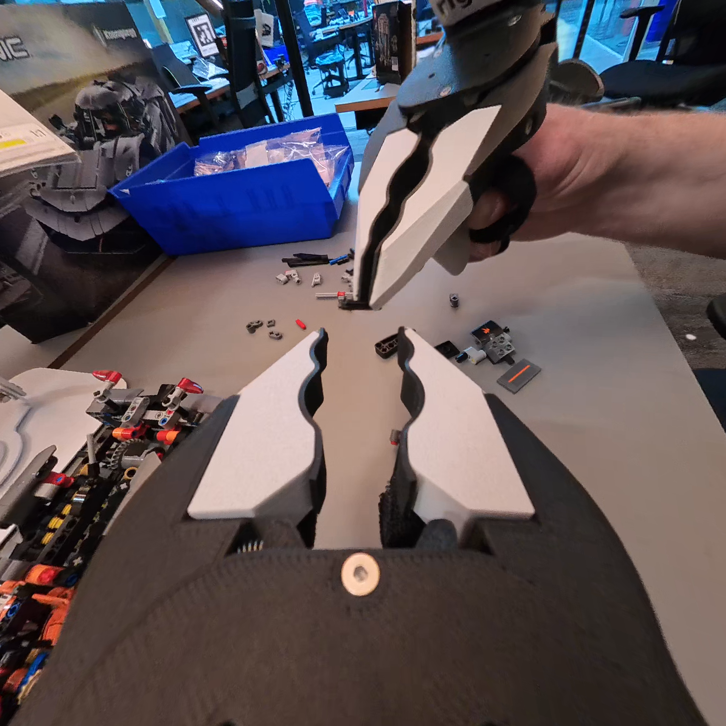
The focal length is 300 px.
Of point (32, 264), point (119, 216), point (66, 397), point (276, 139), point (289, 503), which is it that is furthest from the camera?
point (276, 139)

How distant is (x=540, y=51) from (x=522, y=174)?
0.049m

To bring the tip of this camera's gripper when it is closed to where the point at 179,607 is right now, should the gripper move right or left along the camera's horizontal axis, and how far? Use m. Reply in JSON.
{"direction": "left", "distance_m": 0.028}

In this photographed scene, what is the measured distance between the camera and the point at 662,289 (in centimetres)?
124.9

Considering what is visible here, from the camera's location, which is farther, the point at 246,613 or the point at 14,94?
the point at 14,94

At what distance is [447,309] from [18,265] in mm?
447

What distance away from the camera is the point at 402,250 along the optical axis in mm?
135

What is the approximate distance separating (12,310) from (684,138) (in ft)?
2.004

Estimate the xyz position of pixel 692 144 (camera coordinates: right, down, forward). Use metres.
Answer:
(0.194, -0.129, 0.180)

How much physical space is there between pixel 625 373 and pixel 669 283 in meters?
1.533

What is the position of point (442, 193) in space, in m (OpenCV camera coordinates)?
(0.034, -0.072, 0.130)

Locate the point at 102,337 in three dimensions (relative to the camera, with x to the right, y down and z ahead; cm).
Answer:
(-31.1, -3.1, 36.3)

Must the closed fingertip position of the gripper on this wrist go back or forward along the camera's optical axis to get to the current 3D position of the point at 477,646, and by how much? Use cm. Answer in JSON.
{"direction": "back", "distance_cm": 11.0}

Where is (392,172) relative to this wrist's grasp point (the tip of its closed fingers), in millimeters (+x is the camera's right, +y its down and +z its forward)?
(15, -81, 2)

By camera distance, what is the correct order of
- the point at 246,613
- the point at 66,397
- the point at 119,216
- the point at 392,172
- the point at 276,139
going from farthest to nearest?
the point at 276,139 → the point at 119,216 → the point at 66,397 → the point at 392,172 → the point at 246,613

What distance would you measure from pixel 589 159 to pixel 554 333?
0.129 metres

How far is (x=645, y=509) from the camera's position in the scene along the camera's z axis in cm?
16.9

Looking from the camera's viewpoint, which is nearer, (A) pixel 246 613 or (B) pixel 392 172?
(A) pixel 246 613

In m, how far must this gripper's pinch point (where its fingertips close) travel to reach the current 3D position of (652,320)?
0.259

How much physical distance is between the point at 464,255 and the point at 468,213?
3.9cm

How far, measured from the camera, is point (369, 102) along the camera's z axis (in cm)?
135.6

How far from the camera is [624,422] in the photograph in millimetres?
201

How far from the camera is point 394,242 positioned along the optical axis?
0.134m

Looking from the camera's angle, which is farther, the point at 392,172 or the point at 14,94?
the point at 14,94

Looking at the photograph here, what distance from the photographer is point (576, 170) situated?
172 millimetres

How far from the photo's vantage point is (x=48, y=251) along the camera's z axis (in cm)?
34.2

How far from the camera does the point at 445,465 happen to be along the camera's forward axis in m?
0.071
